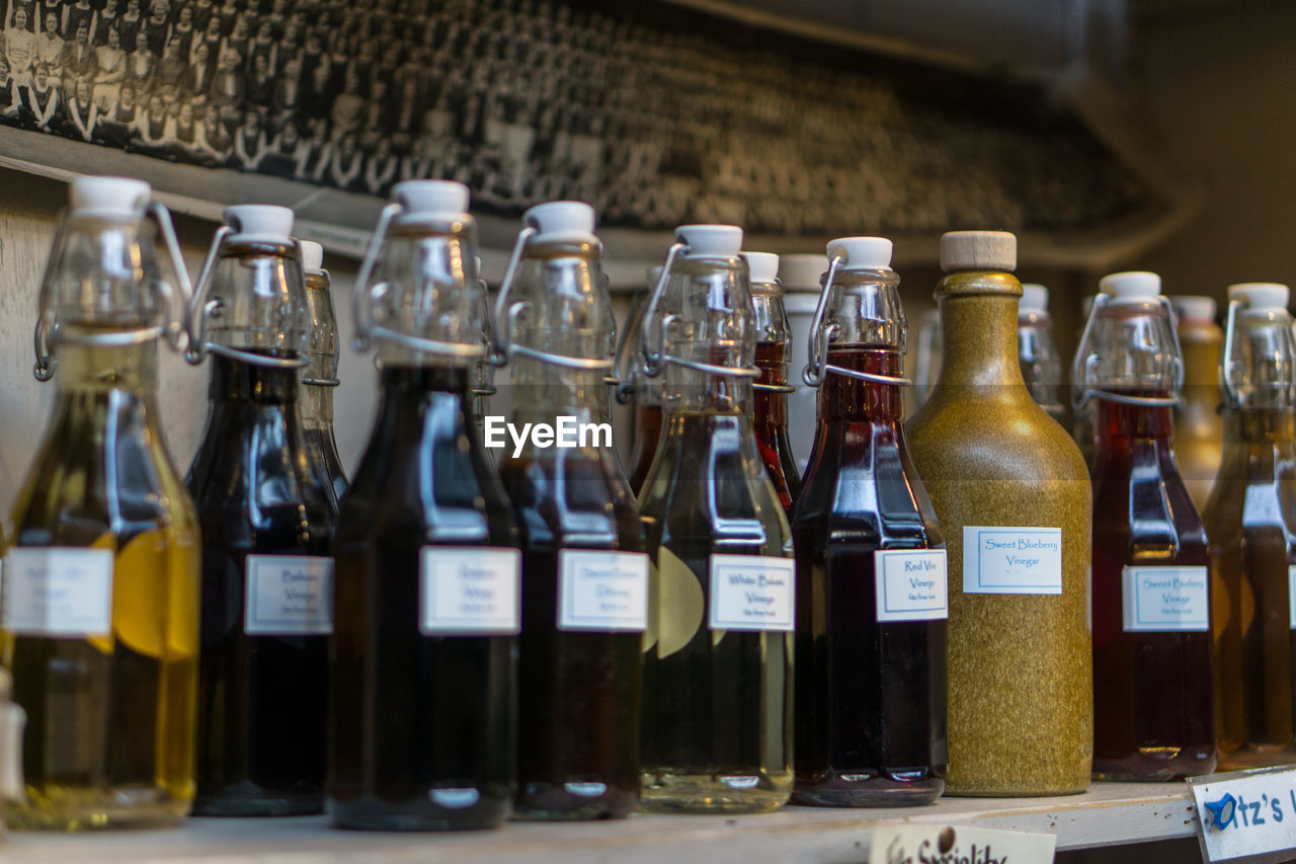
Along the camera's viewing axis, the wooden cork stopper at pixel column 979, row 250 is 105 cm out.
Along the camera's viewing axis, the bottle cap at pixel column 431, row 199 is 85 cm out.
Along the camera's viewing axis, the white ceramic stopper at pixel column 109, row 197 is 84 cm out.
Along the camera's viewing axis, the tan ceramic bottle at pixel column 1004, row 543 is 101 cm out.
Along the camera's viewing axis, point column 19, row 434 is 111 cm out.
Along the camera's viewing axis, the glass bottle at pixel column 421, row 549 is 82 cm out.
